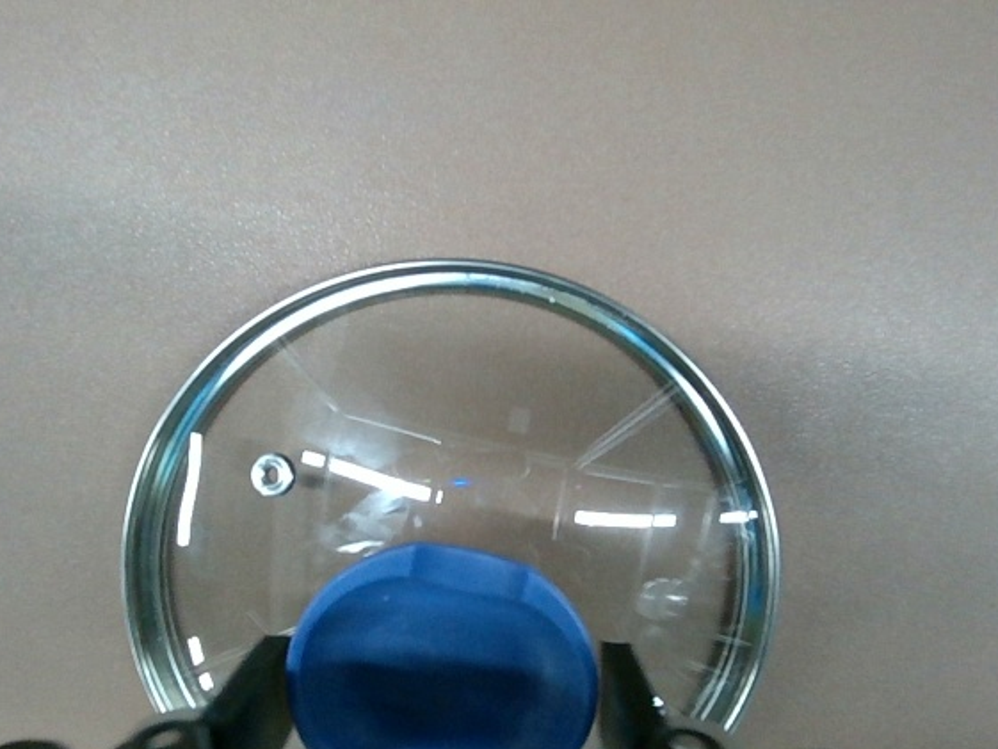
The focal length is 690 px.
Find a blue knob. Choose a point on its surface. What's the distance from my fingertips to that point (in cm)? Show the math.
Where the fingertips would meet: pixel (446, 695), depth ≈ 16.4 cm
Blue knob: pixel (445, 673), depth ≈ 13.6 cm
Forward = object depth − fingertip depth = 13.6 − 16.4 = -2.8 cm
Right of the fingertips ≈ 0.2 cm
Down from the fingertips ≈ -1.5 cm
Distance = √(forward² + right² + down²) = √((-2.8)² + 0.2² + (-1.5)²) = 3.2 cm
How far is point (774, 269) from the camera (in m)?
0.177
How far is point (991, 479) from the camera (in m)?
0.187
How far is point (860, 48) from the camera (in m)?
0.168
